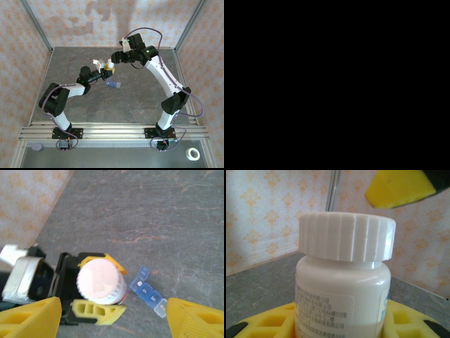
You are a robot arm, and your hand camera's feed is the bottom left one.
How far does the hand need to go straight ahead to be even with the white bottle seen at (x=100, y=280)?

1.3 inches

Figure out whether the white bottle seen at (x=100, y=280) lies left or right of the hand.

Left

